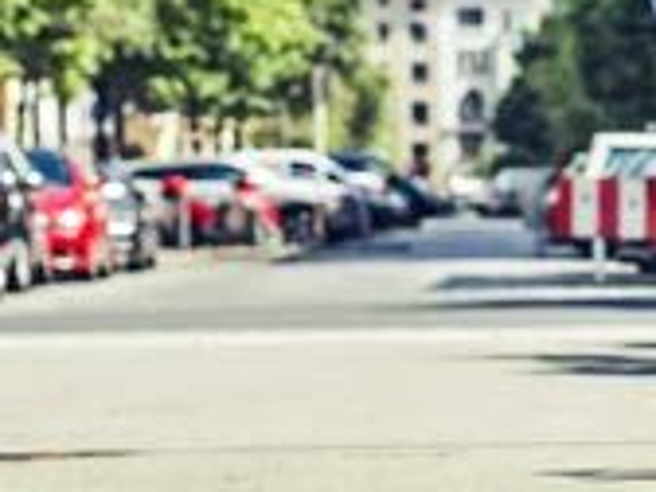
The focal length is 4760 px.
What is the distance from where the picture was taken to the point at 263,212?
6538cm

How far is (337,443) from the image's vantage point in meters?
14.5

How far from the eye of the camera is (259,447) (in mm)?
14422

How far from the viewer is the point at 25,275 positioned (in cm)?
3758

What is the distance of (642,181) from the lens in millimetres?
35593

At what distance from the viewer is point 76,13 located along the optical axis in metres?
60.4

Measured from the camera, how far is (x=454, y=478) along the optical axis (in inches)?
505

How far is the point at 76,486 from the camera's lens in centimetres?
1294

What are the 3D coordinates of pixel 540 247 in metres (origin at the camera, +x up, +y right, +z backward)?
(-0.02, 2.61, -58.61)

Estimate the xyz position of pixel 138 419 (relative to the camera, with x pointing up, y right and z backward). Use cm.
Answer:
(-59, -64, -1620)

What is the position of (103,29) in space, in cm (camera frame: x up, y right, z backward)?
(276, -284, -6104)

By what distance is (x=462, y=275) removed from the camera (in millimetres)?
41640
